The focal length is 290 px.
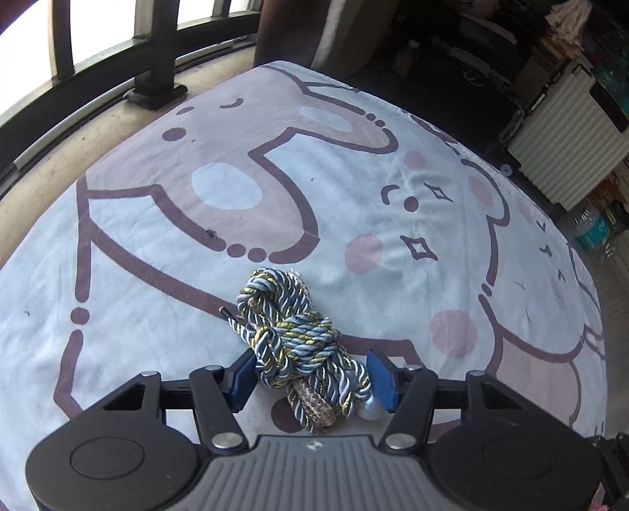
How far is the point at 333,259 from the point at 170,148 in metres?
0.176

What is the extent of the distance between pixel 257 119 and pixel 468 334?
283mm

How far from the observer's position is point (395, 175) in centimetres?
27.4

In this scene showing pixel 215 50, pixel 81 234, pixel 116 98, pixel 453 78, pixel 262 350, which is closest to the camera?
pixel 262 350

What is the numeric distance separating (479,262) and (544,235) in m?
0.216

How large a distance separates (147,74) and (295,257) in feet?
1.207

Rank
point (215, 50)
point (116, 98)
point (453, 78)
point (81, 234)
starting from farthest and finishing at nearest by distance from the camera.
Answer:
point (453, 78) → point (215, 50) → point (116, 98) → point (81, 234)

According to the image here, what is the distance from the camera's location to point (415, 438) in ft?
0.197

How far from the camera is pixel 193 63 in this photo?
40.5cm

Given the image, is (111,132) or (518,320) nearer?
(518,320)

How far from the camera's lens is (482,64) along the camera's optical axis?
55.9 cm

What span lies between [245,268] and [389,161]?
0.202 metres

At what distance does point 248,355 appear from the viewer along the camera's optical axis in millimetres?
130

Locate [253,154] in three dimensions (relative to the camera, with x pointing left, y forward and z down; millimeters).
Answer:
(52, 235, -116)

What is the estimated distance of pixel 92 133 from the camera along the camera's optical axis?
0.893ft

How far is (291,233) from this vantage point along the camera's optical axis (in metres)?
0.203

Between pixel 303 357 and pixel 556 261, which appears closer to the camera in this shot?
pixel 303 357

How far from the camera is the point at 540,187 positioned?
2.452ft

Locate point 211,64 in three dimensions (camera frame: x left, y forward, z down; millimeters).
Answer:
(201, 429, -437)

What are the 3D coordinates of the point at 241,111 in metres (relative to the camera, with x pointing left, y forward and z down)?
(0.076, 0.267, -0.188)

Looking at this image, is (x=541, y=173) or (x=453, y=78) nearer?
(x=453, y=78)

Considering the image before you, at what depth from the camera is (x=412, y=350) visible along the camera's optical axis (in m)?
0.186

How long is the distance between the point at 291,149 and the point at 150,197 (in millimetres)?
132
